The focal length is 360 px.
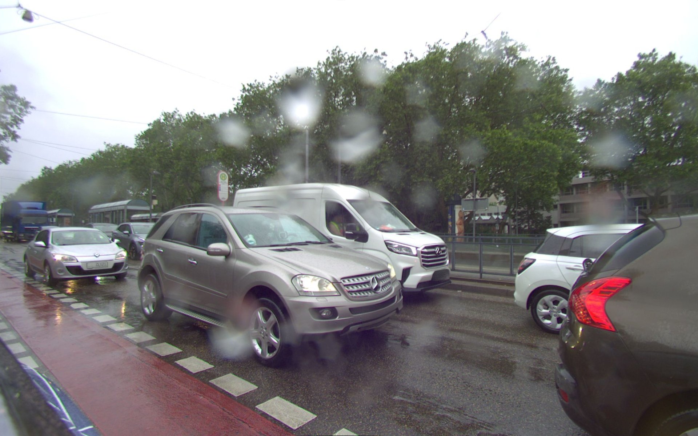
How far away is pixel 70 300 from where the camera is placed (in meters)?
8.75

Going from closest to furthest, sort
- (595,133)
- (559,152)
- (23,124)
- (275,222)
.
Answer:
(275,222) < (559,152) < (23,124) < (595,133)

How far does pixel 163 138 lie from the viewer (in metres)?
62.6

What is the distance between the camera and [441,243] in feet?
23.3

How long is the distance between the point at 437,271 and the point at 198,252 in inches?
166

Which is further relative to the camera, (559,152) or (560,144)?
(560,144)

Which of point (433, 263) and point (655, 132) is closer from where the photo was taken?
point (433, 263)

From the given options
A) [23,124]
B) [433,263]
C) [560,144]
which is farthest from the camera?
[23,124]

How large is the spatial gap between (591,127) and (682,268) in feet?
165

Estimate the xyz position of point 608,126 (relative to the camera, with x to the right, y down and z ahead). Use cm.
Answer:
(2977, -983, 4082)

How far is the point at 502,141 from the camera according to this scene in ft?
96.4

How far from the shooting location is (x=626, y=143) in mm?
41091

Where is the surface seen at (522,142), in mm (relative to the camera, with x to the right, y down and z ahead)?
(15039, -6045, 30505)

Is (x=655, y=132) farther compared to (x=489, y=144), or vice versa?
(x=655, y=132)

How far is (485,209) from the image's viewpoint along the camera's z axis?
20163mm

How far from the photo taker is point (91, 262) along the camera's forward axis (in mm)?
9189

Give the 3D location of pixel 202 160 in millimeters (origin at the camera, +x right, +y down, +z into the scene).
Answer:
(-19655, -7653, 50599)

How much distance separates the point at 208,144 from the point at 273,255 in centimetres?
6372

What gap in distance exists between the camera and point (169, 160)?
54950 millimetres

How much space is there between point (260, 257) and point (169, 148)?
218 feet

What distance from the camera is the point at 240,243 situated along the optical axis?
4289mm

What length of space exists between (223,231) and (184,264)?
88 centimetres

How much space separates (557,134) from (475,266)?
2537 centimetres
